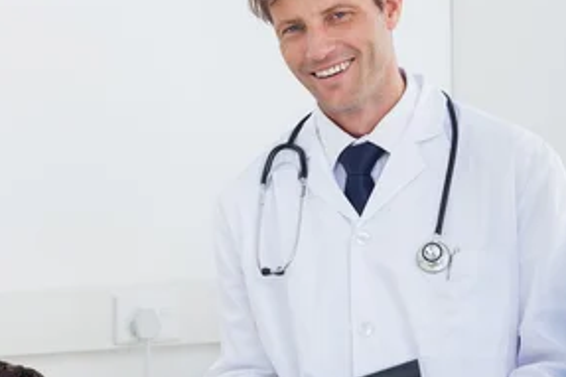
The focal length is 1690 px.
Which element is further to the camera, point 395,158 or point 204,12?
point 204,12

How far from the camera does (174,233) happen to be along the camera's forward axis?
10.0ft

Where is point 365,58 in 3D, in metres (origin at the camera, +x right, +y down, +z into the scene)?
(0.11, -0.17, 2.17)

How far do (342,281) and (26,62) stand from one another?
3.07 ft

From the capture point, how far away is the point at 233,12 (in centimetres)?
312

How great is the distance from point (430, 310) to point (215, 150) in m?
1.00

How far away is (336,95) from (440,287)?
0.92ft

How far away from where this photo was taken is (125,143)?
3.00 metres

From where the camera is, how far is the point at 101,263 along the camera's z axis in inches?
117

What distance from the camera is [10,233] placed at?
2.89 meters

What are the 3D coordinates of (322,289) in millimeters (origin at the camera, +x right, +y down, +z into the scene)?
(52, 131, 2211)

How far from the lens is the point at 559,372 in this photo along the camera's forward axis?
6.88 feet

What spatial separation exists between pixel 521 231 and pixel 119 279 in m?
1.01

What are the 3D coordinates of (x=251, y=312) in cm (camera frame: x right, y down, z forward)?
(-4, 17, 231)

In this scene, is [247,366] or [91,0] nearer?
[247,366]

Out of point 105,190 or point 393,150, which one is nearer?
point 393,150

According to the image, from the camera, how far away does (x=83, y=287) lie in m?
2.95

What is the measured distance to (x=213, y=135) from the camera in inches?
122

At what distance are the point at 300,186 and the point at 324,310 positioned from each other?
0.59 feet

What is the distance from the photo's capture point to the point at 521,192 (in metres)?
2.20

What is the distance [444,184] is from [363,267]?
15 centimetres
